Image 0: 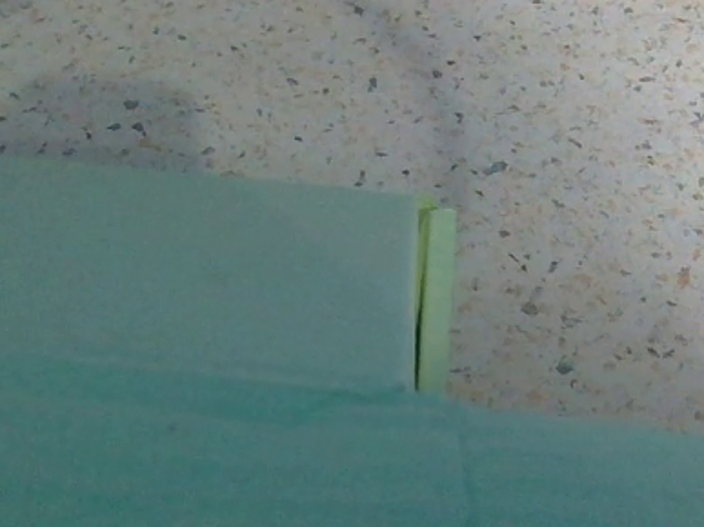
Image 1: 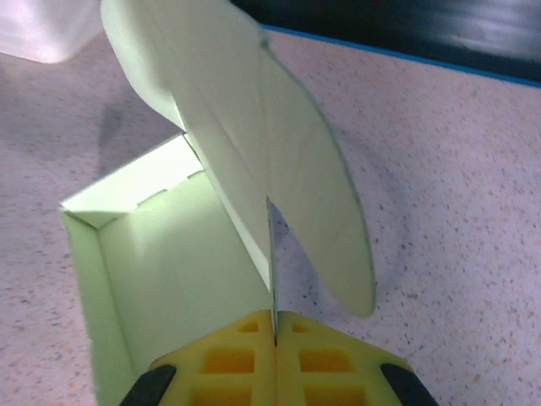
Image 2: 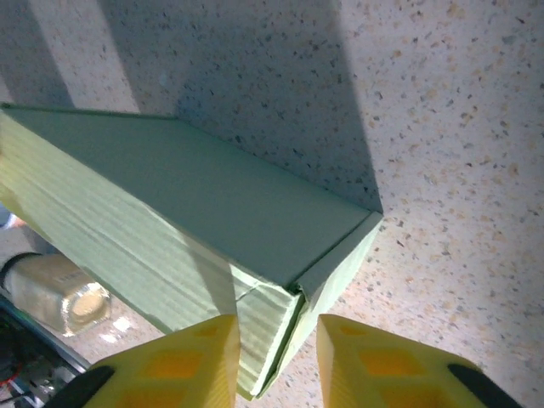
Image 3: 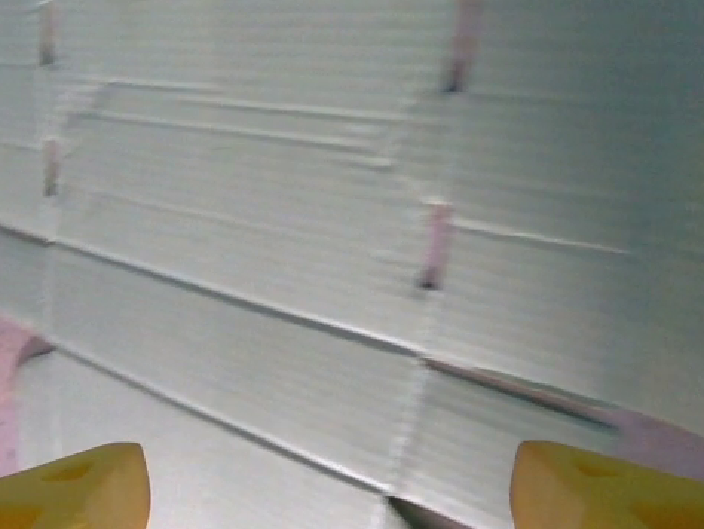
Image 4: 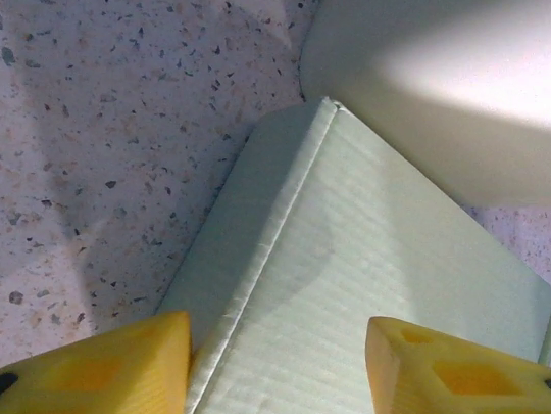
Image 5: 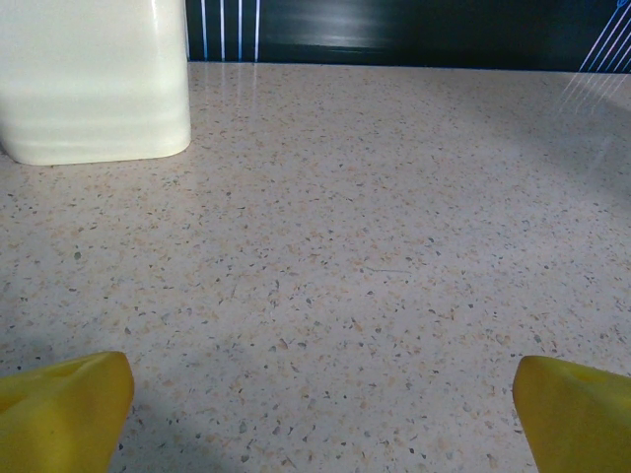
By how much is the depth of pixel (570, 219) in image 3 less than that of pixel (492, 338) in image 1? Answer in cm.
9.5 cm.

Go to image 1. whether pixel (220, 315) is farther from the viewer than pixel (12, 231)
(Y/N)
N.

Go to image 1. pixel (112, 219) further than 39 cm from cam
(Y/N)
N.

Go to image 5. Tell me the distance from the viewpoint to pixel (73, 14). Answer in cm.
About 19.4 cm.

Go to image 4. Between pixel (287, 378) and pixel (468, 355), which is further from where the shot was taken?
Pixel (287, 378).

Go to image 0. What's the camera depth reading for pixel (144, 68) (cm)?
About 22.1 cm.

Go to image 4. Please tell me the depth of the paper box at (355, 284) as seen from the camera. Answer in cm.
About 11.4 cm.

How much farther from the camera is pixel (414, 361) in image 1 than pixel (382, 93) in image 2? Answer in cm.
5.0 cm.

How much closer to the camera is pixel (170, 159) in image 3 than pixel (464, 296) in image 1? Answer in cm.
6.0 cm.

